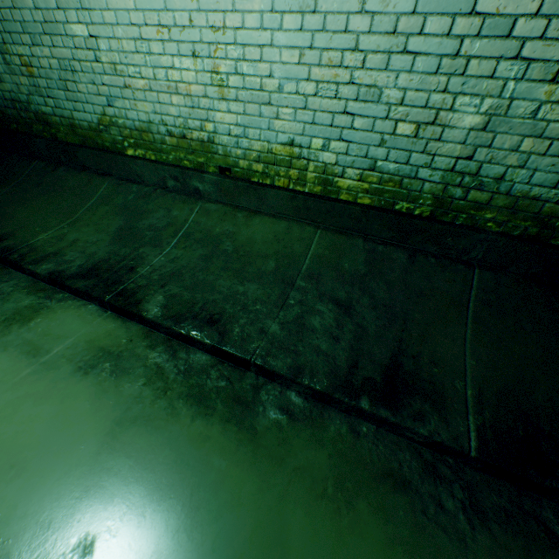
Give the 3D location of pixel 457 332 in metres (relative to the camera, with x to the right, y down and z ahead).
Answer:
(1.23, 0.36, 1.93)

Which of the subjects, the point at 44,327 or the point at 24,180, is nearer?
the point at 44,327

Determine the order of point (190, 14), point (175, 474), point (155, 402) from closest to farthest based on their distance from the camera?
point (175, 474) → point (155, 402) → point (190, 14)

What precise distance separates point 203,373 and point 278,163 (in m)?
1.87

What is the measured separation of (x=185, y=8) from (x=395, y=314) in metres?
2.83

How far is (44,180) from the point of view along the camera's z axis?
133 inches

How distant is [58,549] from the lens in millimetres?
1125

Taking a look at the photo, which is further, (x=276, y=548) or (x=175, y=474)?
(x=175, y=474)

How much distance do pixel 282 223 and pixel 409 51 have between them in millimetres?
1467

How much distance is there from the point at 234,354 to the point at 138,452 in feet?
2.28

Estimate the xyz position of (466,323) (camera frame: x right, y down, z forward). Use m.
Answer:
(1.31, 0.31, 1.96)

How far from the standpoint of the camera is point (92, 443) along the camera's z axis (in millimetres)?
1441

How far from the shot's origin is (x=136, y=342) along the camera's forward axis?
197 cm

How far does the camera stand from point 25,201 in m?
3.21

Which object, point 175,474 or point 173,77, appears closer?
point 175,474

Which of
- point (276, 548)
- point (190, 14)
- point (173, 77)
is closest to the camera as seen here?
point (276, 548)

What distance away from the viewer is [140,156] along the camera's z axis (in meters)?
3.13

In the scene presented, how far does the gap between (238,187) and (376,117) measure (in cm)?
132

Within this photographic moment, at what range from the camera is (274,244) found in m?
2.50

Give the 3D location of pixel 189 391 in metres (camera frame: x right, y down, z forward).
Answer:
(-0.55, 0.68, 1.70)

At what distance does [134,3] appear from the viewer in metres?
2.28

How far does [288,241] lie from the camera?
2488mm

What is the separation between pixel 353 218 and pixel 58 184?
11.2 feet
